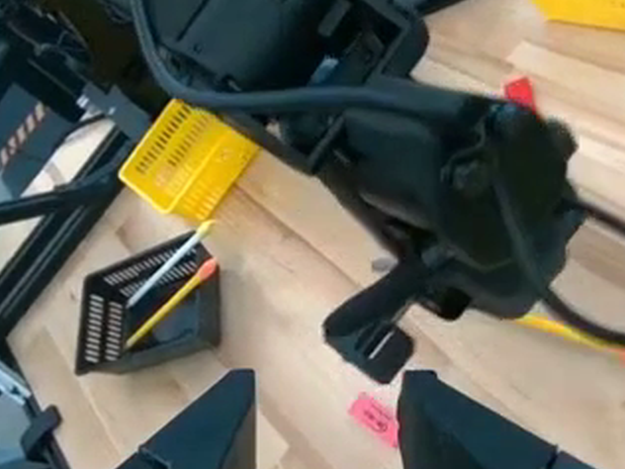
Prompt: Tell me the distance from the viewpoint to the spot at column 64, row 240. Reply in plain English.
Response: About 77.9 centimeters.

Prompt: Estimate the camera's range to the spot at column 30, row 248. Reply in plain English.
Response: Roughly 80.1 centimeters.

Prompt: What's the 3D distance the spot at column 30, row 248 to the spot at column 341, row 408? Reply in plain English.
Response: About 49.5 centimeters apart.

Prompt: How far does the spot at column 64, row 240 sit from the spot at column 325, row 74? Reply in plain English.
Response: I'd say 59.3 centimeters.

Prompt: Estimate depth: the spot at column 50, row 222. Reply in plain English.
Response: The camera is 79.6 centimeters from the spot at column 50, row 222.

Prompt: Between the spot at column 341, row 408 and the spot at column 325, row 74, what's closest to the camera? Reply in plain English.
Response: Should be the spot at column 325, row 74.

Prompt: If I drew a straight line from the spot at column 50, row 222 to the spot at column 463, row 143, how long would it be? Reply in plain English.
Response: About 67.8 centimeters.

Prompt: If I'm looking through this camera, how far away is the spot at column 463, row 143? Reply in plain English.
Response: 24.0 centimeters or so.

